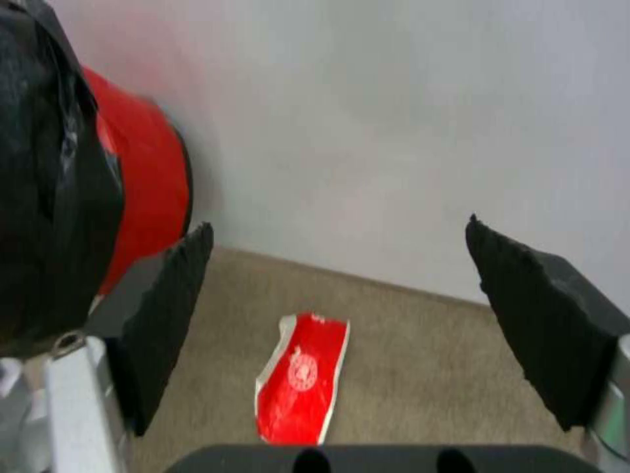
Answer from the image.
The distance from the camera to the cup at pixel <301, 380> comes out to 0.422 m.
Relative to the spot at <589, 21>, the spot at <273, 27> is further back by 0.072 m.
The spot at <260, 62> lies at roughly 0.350 m from the camera.
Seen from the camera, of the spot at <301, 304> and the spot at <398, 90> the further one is the spot at <301, 304>.
